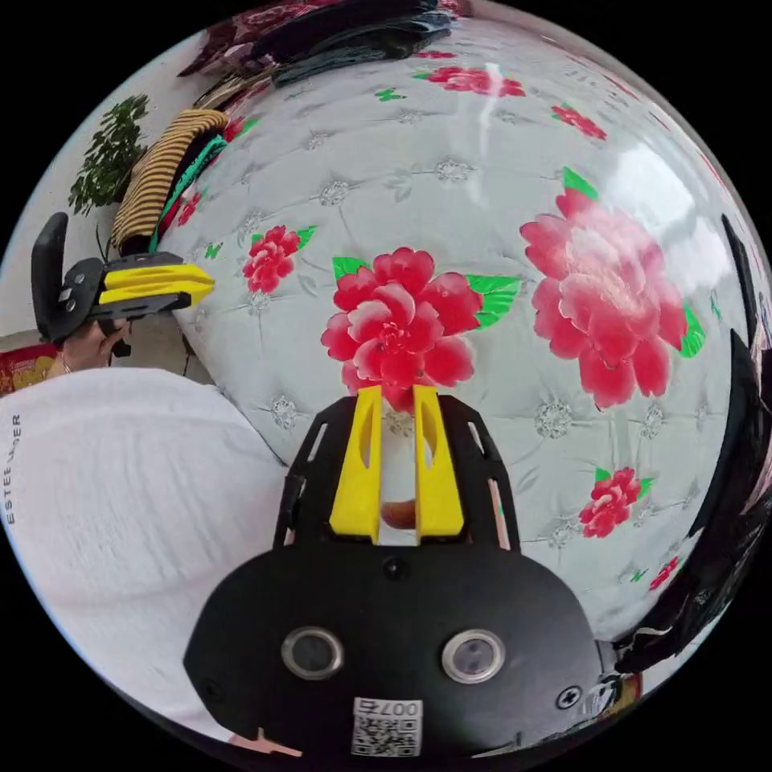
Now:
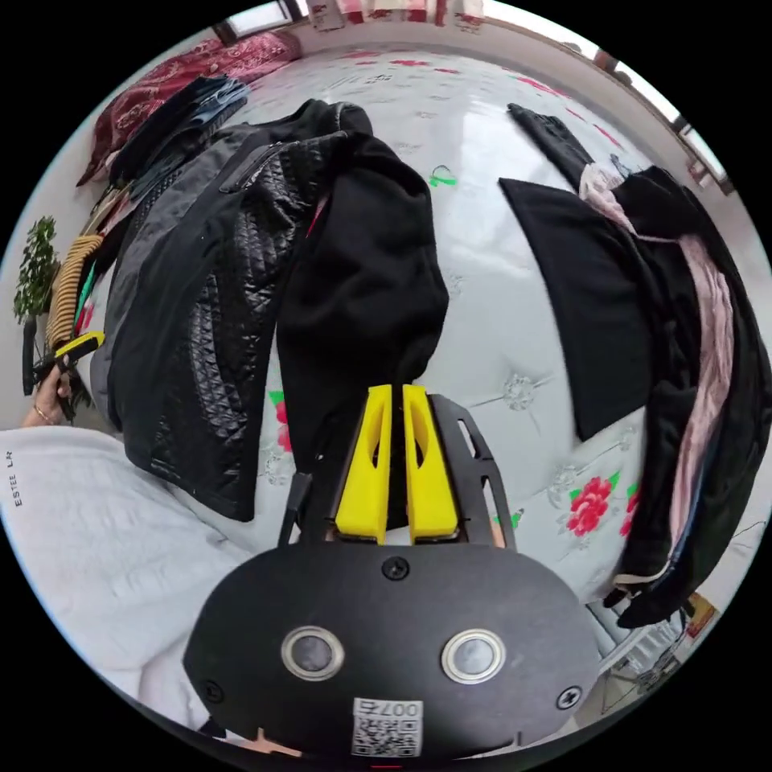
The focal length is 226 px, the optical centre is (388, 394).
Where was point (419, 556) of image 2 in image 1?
on the gripper
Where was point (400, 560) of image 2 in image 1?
on the gripper
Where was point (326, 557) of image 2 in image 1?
on the gripper
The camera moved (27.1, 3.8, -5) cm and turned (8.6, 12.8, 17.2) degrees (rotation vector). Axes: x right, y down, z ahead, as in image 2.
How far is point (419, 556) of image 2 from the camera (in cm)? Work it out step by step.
Match in image 1: it moves with the camera, so can't triangulate
Depth: about 4.6 cm
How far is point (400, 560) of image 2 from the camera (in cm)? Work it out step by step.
Match in image 1: it moves with the camera, so can't triangulate
Depth: about 4.6 cm
